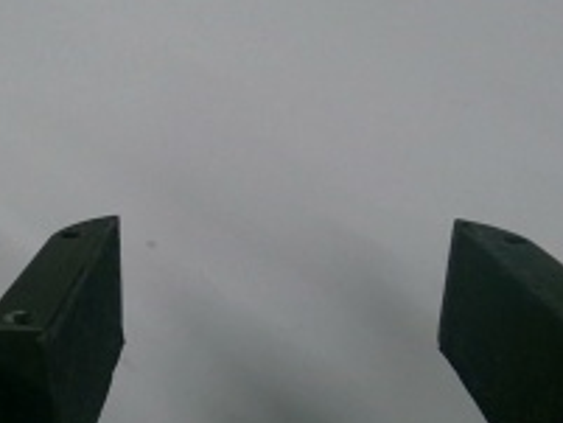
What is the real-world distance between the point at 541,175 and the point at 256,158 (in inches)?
3.19

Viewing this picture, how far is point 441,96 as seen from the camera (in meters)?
0.19

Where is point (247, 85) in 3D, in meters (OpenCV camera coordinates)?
(-0.011, -0.040, 0.194)

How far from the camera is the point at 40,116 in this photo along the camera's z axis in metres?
0.18

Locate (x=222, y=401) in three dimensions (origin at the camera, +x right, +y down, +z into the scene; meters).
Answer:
(-0.014, 0.044, 0.141)

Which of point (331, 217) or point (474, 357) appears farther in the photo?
point (331, 217)

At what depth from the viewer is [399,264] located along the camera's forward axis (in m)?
0.16

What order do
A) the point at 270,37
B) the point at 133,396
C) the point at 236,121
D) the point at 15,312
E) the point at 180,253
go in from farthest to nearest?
1. the point at 270,37
2. the point at 236,121
3. the point at 180,253
4. the point at 133,396
5. the point at 15,312

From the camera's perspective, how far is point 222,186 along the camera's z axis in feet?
0.57

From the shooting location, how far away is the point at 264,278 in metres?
0.16

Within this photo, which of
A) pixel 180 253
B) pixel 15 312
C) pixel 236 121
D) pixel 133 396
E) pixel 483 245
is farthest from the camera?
pixel 236 121

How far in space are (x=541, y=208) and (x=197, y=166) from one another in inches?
3.78

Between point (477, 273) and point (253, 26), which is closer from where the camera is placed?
point (477, 273)

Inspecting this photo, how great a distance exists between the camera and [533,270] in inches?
3.27

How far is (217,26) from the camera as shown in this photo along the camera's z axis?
207 millimetres

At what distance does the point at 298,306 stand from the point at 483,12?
0.418ft

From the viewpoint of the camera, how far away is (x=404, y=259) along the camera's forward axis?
163 mm

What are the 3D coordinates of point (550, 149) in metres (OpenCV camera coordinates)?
(0.077, -0.018, 0.185)

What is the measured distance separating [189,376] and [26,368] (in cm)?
8.3

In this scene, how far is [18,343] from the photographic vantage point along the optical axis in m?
0.06

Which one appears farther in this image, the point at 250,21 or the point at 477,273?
the point at 250,21

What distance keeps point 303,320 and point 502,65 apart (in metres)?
0.11

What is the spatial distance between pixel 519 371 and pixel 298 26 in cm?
15.5
